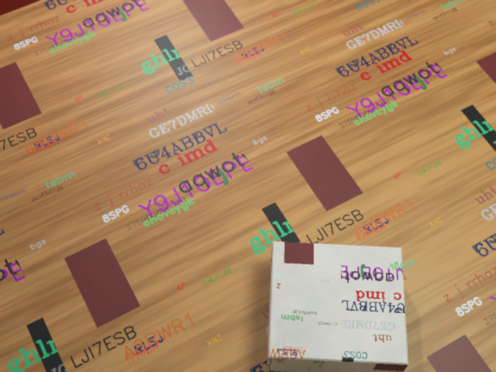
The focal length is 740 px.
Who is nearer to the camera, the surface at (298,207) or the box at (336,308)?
the box at (336,308)
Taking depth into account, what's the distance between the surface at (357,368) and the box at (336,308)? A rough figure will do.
around 4 cm
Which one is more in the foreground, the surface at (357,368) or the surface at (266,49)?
the surface at (357,368)
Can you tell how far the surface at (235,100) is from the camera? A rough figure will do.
around 54 cm
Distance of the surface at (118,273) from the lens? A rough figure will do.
around 48 cm
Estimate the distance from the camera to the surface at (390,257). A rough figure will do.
around 45 cm
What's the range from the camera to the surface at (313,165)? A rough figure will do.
around 52 cm
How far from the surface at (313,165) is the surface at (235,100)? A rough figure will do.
around 8 cm
